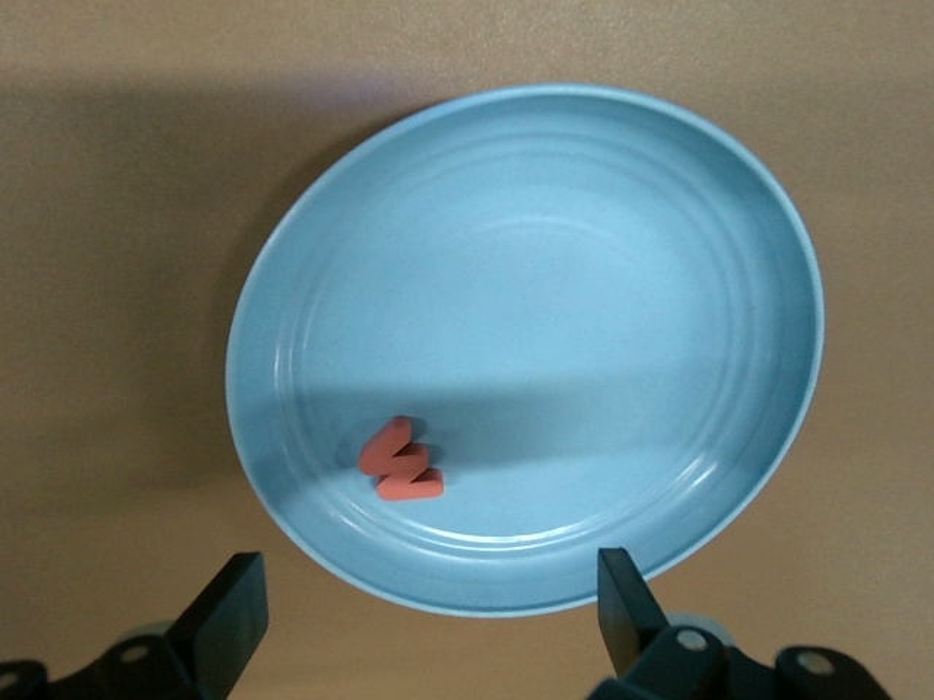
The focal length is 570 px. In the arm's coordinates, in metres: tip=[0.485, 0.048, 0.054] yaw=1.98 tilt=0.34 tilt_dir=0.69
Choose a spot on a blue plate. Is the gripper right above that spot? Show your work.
Blue plate: pixel (562, 276)
Where the gripper would land: (425, 457)
Offset right in the picture ≈ 0.048 m
Offset up in the picture ≈ 0.066 m
Picture right, in the arm's axes = (cos(yaw), sin(yaw)) = (cos(1.98), sin(1.98)) = (-0.398, 0.917)
Picture up, in the arm's axes = (-sin(yaw), cos(yaw)) = (-0.917, -0.398)
Move = offset right × picture right + offset up × picture up = 0.048 × (-0.398, 0.917) + 0.066 × (-0.917, -0.398) = (-0.080, 0.018) m
Target = tip + move = (0.485, 0.048) + (-0.080, 0.018) = (0.405, 0.066) m
Length of the move = √((-0.080)² + 0.018²) = 0.082 m
Lined up (within 0.02 m)? 0.082 ≥ 0.02, so no
